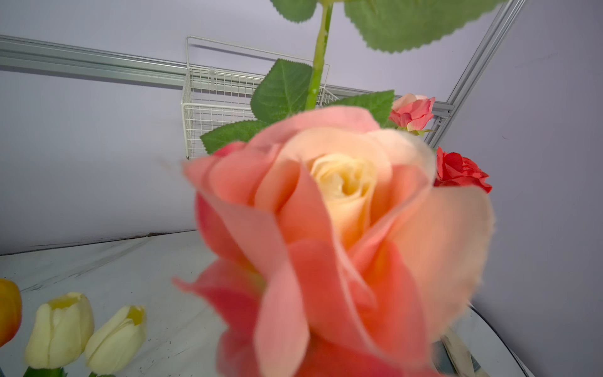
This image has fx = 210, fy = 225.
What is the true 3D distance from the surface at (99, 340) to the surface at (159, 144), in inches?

14.1 inches

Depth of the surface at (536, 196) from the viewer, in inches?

18.8 inches

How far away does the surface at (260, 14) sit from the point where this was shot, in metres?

0.360 metres

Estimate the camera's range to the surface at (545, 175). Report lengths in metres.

0.463 metres

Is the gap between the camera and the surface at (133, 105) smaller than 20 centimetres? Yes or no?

no

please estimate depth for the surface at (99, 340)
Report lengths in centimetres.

15.4 centimetres

